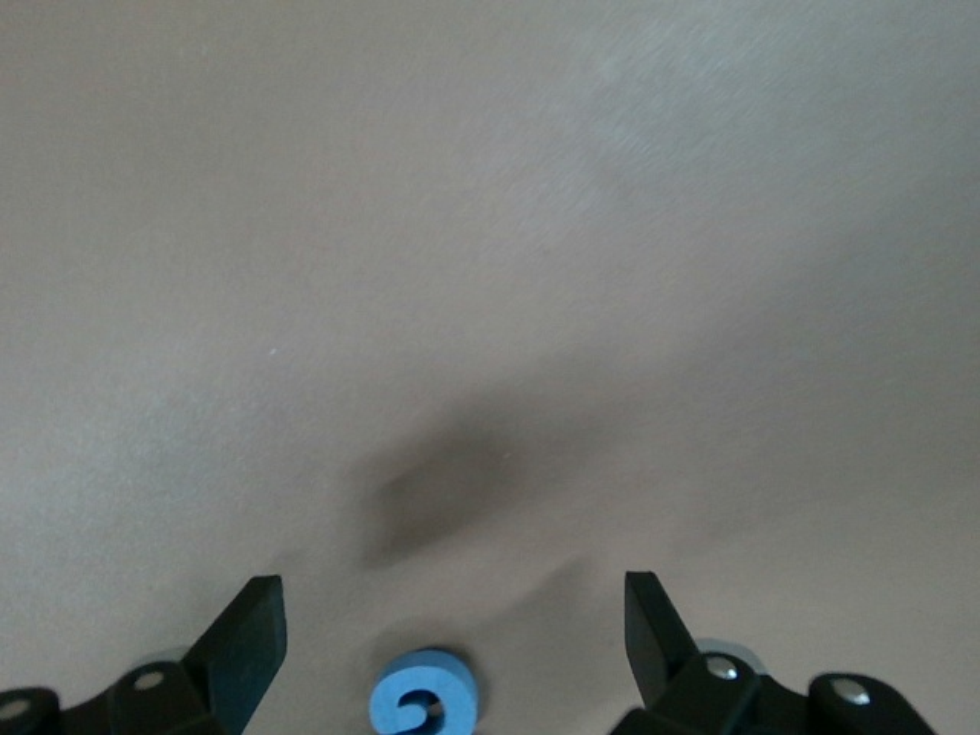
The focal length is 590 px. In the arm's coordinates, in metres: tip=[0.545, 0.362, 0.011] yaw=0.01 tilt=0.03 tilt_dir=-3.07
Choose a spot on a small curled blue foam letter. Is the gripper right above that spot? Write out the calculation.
Small curled blue foam letter: at (426, 677)
Spot straight below the gripper: (458, 564)
Gap right in the picture ≈ -0.009 m
Gap up in the picture ≈ -0.032 m
Picture right, in the arm's axes = (cos(yaw), sin(yaw)) = (cos(0.01), sin(0.01)) = (1.000, 0.010)
Picture up, in the arm's axes = (-sin(yaw), cos(yaw)) = (-0.010, 1.000)
Move = gap right × picture right + gap up × picture up = -0.009 × (1.000, 0.010) + (-0.032) × (-0.010, 1.000) = (-0.009, -0.032) m
Target = tip + move = (0.545, 0.362) + (-0.009, -0.032) = (0.536, 0.330) m
Distance to move = √((-0.009)² + (-0.032)²) = 0.033 m
Lined up (within 0.02 m)? 0.033 ≥ 0.02, so no
